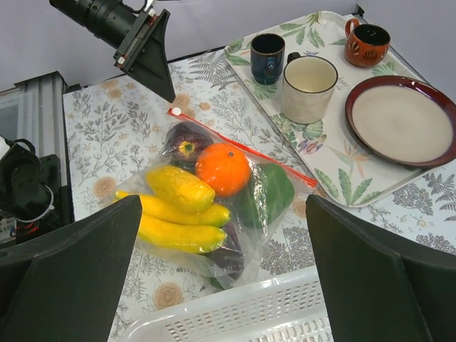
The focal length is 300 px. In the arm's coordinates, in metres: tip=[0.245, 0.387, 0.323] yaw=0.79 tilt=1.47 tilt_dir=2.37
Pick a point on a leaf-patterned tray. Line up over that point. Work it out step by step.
Leaf-patterned tray: pixel (354, 176)
Going straight down, the gripper lands at: (232, 287)
Offset right in the image: about 0.201 m
Offset up in the image: about 0.189 m
Image right, in the arm's axes = (cos(yaw), sin(yaw)) = (cos(0.79), sin(0.79)) = (0.704, 0.710)
Image up, in the arm's axes = (-sin(yaw), cos(yaw)) = (-0.710, 0.704)
Move = offset right * image right + offset up * image up = 0.201 * (0.704, 0.710) + 0.189 * (-0.710, 0.704) = (0.007, 0.276) m
Goal = tip + move = (0.245, 0.387) + (0.007, 0.276) = (0.252, 0.663) m
Length of the move = sqrt(0.007^2 + 0.276^2) = 0.276 m
Lined up before moving (within 0.02 m)? 0.276 >= 0.02, so no
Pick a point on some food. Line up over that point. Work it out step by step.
Food: pixel (221, 164)
Going straight down, the gripper lands at: (232, 287)
Offset right in the image: about -0.012 m
Offset up in the image: about 0.147 m
Image right, in the arm's axes = (cos(yaw), sin(yaw)) = (cos(0.79), sin(0.79)) = (0.704, 0.710)
Image up, in the arm's axes = (-sin(yaw), cos(yaw)) = (-0.710, 0.704)
Move = offset right * image right + offset up * image up = -0.012 * (0.704, 0.710) + 0.147 * (-0.710, 0.704) = (-0.113, 0.095) m
Goal = tip + move = (0.245, 0.387) + (-0.113, 0.095) = (0.132, 0.482) m
Length of the move = sqrt((-0.113)^2 + 0.095^2) = 0.148 m
Lined up before moving (within 0.02 m)? 0.148 >= 0.02, so no
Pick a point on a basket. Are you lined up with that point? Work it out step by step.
Basket: pixel (282, 308)
Going straight down, the gripper lands at: (232, 287)
Offset right in the image: about 0.058 m
Offset up in the image: about -0.013 m
Image right, in the arm's axes = (cos(yaw), sin(yaw)) = (cos(0.79), sin(0.79)) = (0.704, 0.710)
Image up, in the arm's axes = (-sin(yaw), cos(yaw)) = (-0.710, 0.704)
Move = offset right * image right + offset up * image up = 0.058 * (0.704, 0.710) + (-0.013) * (-0.710, 0.704) = (0.050, 0.032) m
Goal = tip + move = (0.245, 0.387) + (0.050, 0.032) = (0.295, 0.419) m
Length of the move = sqrt(0.050^2 + 0.032^2) = 0.059 m
Lined up (within 0.02 m)? 0.059 >= 0.02, so no
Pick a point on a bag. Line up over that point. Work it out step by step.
Bag: pixel (217, 198)
Going straight down, the gripper lands at: (232, 287)
Offset right in the image: about -0.019 m
Offset up in the image: about 0.111 m
Image right, in the arm's axes = (cos(yaw), sin(yaw)) = (cos(0.79), sin(0.79)) = (0.704, 0.710)
Image up, in the arm's axes = (-sin(yaw), cos(yaw)) = (-0.710, 0.704)
Move = offset right * image right + offset up * image up = -0.019 * (0.704, 0.710) + 0.111 * (-0.710, 0.704) = (-0.092, 0.065) m
Goal = tip + move = (0.245, 0.387) + (-0.092, 0.065) = (0.153, 0.452) m
Length of the move = sqrt((-0.092)^2 + 0.065^2) = 0.113 m
Lined up before moving (within 0.02 m)? 0.113 >= 0.02, so no
